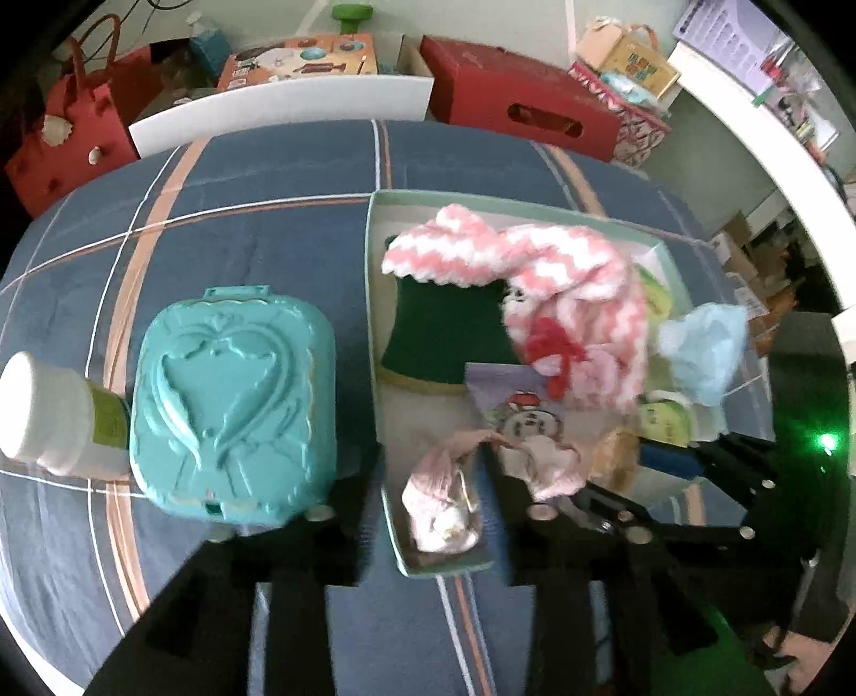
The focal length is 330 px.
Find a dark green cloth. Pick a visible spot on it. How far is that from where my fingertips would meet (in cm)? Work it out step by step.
Where the fingertips would meet: at (426, 453), depth ≈ 13.1 cm
Dark green cloth: at (450, 332), depth ≈ 17.1 cm
Ahead = object depth - fingertip depth = 17.1 - 13.1 = 4.0 cm
Right of the fingertips ≈ 1.2 cm
Down from the fingertips ≈ -5.3 cm
Straight-line distance = √(ahead² + right² + down²) = √(4.0² + 1.2² + (-5.3)²) = 6.7 cm
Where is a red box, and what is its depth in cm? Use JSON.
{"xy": [525, 113], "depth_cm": 38.4}
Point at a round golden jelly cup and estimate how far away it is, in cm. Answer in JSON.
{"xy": [616, 455], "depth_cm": 16.6}
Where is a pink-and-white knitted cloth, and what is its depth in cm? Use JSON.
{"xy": [578, 300], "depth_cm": 16.6}
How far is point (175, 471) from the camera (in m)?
0.082
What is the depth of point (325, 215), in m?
0.226
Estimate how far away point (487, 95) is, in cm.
35.4
